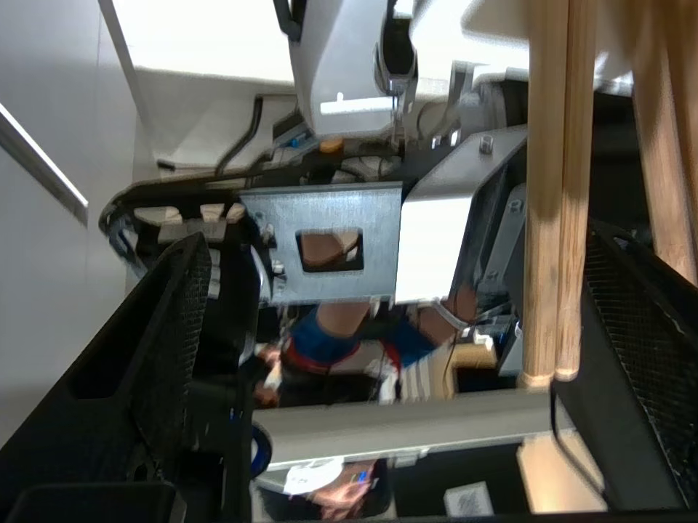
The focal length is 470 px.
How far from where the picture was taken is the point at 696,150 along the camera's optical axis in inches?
4.02

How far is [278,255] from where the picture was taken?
0.392 m

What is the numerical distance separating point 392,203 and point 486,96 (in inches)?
5.95

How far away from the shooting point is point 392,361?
1.670m

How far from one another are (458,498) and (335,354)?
2.040ft

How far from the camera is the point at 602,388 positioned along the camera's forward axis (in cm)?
27.5

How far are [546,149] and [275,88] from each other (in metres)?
1.102

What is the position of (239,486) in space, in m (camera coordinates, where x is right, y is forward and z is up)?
(-0.070, 0.298, -0.144)

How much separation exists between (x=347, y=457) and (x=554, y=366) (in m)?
0.870

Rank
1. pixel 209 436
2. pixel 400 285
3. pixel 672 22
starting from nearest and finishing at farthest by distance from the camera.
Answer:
pixel 672 22, pixel 209 436, pixel 400 285

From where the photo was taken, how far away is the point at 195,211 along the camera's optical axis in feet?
1.160

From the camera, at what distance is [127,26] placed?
0.928 meters

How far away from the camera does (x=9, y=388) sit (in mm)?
434

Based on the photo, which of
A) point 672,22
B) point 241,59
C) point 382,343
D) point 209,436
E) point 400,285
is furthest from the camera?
point 382,343

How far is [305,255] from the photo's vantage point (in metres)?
0.394

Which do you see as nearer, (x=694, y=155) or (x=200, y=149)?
(x=694, y=155)

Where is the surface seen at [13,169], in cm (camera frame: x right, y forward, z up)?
(-32.2, 45.3, 8.8)

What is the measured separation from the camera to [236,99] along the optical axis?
1.149 metres

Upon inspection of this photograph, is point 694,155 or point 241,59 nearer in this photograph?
point 694,155

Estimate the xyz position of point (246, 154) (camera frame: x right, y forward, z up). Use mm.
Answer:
(-313, 1435, 325)

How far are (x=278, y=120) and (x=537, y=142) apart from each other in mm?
1228

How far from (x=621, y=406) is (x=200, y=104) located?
1136 mm

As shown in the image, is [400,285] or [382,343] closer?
[400,285]
